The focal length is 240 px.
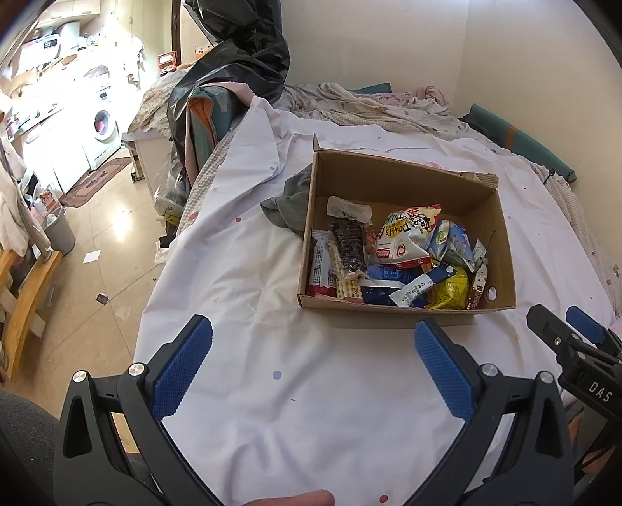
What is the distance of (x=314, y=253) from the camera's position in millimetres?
309

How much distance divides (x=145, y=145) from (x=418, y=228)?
0.890m

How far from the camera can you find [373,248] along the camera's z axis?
1.008ft

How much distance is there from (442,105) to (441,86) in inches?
14.45

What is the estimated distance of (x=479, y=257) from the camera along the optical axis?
273 mm

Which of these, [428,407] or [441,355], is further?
[428,407]

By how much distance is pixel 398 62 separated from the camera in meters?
1.250

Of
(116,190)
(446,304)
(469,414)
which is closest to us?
(469,414)

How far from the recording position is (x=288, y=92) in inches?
40.40

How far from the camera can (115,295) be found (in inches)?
30.25

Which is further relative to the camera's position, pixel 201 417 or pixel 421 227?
pixel 421 227

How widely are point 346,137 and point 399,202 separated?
19.09 inches

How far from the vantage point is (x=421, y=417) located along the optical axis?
0.662 feet

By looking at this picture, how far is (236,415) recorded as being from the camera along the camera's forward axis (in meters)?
0.198

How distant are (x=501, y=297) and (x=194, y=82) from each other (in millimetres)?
962

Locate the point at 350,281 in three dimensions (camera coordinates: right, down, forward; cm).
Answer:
(4.6, 3.8, 28.2)

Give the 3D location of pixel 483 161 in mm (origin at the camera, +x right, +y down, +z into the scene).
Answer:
(620, -319, 661)

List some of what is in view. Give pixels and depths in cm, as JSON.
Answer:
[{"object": "cardboard box", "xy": [404, 310], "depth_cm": 22.3}, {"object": "bed", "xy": [311, 389], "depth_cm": 22.8}]
